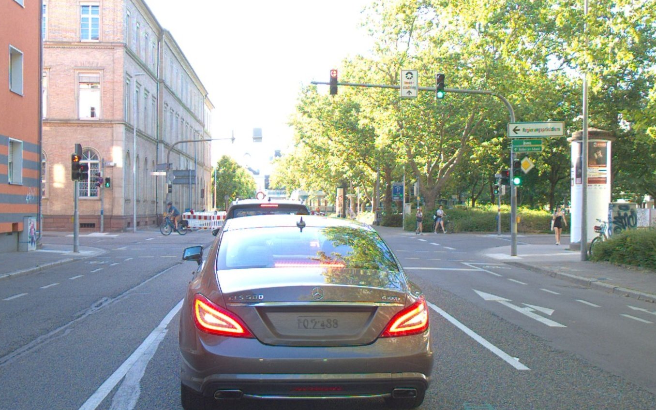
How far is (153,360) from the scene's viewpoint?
25.7 ft

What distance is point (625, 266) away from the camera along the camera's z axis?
66.7ft

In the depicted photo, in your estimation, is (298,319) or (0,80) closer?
(298,319)

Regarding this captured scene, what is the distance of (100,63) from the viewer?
43.7m

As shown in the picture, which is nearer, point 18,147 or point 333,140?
point 18,147

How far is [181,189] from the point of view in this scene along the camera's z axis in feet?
226

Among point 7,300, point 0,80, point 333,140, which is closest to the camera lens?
point 7,300

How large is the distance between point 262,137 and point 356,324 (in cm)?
4307

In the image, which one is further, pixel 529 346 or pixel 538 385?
pixel 529 346

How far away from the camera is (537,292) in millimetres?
15261

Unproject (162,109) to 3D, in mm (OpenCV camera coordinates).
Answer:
(-12020, -6632, 56169)

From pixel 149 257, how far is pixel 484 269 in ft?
32.7

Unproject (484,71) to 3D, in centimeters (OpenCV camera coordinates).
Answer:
(901, -737, 4550)

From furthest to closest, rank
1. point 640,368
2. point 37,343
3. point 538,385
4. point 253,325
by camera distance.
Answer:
point 37,343 → point 640,368 → point 538,385 → point 253,325

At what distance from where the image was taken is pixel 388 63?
161ft

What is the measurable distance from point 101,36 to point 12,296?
32.8m

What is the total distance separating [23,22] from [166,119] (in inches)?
1334

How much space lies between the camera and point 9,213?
23.8 m

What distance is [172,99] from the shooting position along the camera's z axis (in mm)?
61900

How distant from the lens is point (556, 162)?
5760 centimetres

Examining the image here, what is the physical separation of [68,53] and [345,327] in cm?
4216

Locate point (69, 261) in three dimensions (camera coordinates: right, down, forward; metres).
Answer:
(-7.35, 1.54, 21.98)

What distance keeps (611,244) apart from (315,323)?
18243mm
